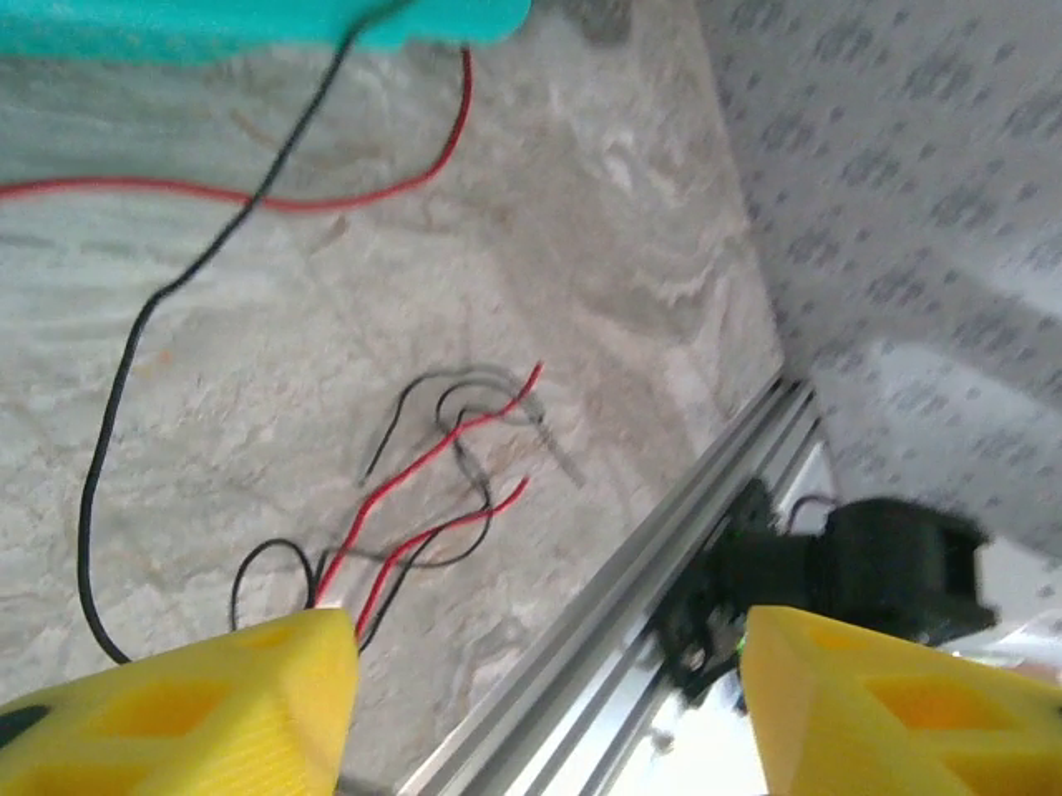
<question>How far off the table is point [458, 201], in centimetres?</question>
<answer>0.0 centimeters.</answer>
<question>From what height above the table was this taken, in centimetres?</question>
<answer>20.0 centimeters.</answer>
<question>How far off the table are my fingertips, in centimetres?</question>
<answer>13.9 centimeters.</answer>
